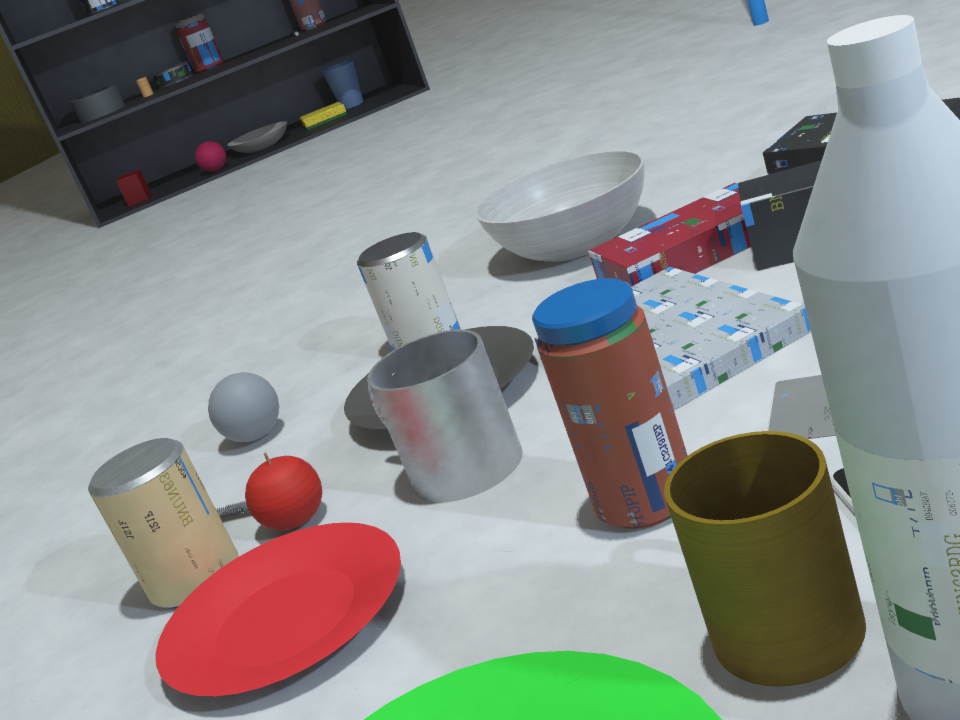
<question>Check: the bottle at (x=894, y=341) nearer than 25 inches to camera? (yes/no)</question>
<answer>Yes</answer>
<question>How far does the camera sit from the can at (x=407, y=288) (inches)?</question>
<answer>~42.7 inches</answer>
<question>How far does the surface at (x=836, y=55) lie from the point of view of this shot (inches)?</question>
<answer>~15.7 inches</answer>
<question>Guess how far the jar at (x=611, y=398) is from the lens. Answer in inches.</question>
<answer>~26.8 inches</answer>
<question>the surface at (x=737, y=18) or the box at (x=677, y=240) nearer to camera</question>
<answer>The box at (x=677, y=240)</answer>
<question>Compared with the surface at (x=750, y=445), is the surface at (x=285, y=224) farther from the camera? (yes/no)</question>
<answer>Yes</answer>
